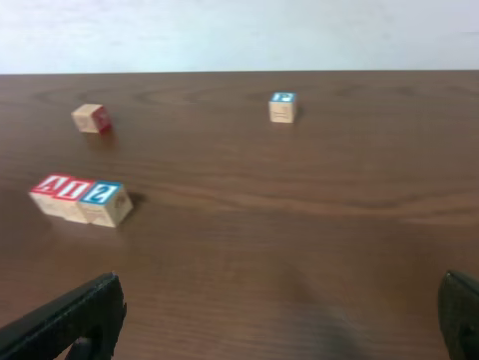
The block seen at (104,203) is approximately 3.9 centimeters in width.
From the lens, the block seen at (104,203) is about 28.9 centimeters away.
